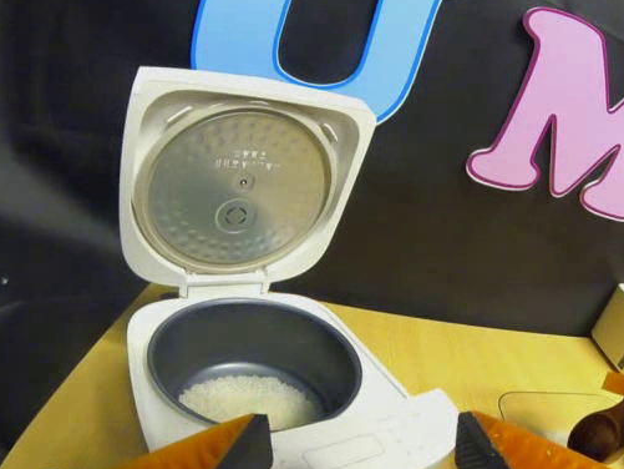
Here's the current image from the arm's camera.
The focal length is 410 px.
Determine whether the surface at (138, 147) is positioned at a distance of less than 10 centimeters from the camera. No.
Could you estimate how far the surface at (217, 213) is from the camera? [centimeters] 39 centimeters.
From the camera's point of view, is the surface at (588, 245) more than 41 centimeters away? Yes.
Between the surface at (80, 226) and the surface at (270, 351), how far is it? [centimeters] 41 centimeters.
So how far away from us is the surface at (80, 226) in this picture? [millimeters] 601 millimeters.
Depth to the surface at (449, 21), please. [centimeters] 40 centimeters.
